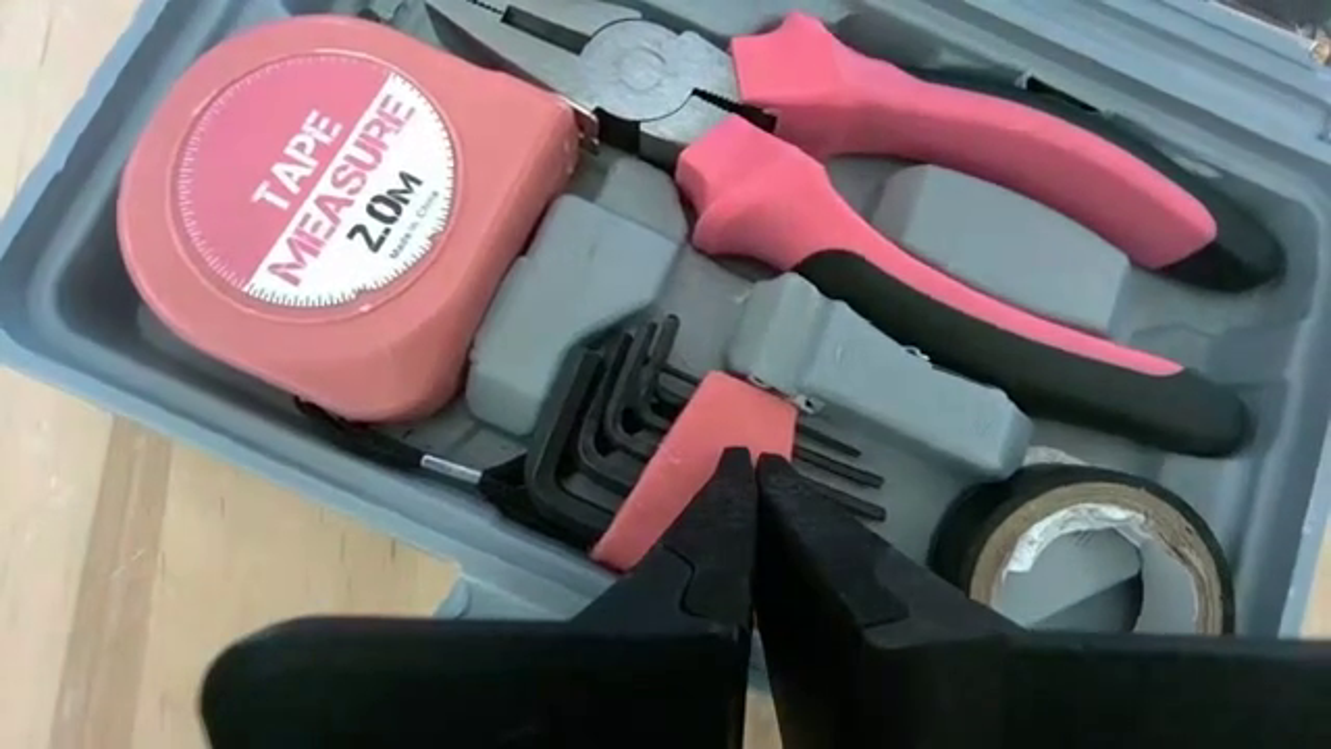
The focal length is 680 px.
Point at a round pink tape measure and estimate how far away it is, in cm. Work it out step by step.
Location: (344, 219)
Endpoints: (157, 113), (498, 283)
Size in pixels = √((498 − 157)² + (283 − 113)²) = 381 px
Actual size ≈ 5.8 cm
Distance from the camera = focal length × actual size / size in pixels = 680 × 5.8 / 381 = 10.4 cm
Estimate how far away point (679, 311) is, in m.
0.11
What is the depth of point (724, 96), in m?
0.12
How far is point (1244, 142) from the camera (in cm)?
12.2
